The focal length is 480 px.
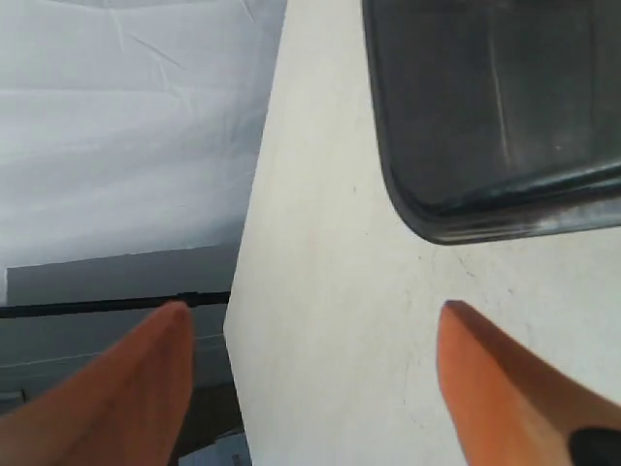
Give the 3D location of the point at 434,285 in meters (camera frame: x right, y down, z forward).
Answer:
(0.077, 0.046, 0.296)

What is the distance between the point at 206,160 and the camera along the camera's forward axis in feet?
2.27

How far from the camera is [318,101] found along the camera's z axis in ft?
1.48

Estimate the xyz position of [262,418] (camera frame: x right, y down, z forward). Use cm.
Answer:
(-6.3, 28.1, 65.3)

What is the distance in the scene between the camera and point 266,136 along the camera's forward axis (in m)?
0.61

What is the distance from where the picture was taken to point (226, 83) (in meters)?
0.62

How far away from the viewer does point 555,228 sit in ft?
0.47

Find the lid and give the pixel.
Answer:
[494,106]

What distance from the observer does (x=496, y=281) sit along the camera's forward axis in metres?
0.25

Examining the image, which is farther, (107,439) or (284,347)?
(284,347)

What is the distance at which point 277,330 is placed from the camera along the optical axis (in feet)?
1.93

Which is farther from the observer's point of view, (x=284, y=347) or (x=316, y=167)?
(x=284, y=347)

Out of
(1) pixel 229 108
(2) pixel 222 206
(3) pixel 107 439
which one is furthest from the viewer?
(2) pixel 222 206

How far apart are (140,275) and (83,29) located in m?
0.42

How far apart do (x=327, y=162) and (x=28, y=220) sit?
47.0 centimetres

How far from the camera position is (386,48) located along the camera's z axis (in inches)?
8.62

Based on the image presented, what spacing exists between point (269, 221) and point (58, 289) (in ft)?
1.34

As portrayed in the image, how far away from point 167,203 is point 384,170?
55.9 cm
